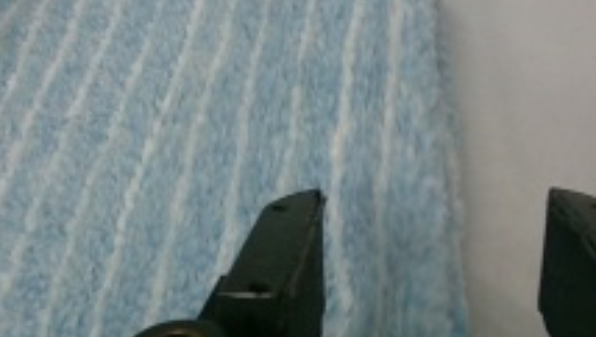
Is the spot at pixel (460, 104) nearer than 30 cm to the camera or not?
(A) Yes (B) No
A
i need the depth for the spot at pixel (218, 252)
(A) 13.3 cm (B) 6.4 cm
A
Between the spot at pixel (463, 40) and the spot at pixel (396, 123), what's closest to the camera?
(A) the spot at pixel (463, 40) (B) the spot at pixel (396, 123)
B
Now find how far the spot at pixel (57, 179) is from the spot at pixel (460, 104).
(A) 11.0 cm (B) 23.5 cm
A
